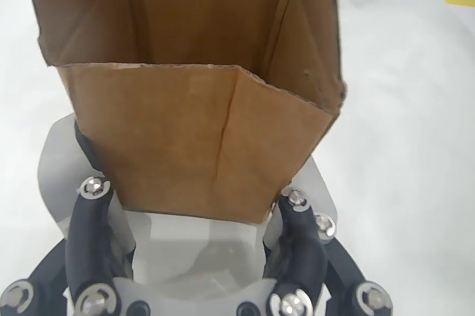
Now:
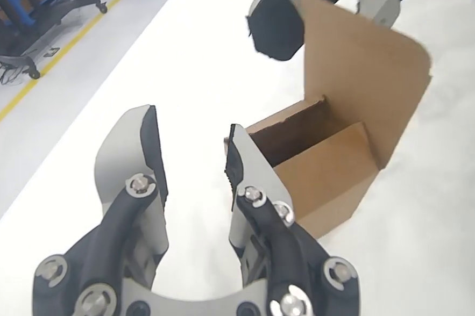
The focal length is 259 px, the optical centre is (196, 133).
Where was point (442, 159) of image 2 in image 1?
[383, 102]
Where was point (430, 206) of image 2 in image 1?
[381, 168]
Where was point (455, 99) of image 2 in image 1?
[383, 30]
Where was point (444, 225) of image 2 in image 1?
[403, 195]
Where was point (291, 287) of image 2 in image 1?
on the gripper
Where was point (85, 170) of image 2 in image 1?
out of view
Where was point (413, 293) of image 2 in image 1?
out of view
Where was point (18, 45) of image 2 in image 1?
out of view
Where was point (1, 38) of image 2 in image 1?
out of view
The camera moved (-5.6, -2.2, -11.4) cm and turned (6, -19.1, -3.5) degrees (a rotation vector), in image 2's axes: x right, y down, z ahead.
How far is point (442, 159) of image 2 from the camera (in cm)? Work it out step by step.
Same point in image 1: (383, 102)
Lens distortion: too large to triangulate
Depth ≈ 24.2 cm
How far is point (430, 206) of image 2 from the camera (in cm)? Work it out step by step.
Same point in image 1: (381, 168)
Lens distortion: too large to triangulate
Depth ≈ 21.8 cm
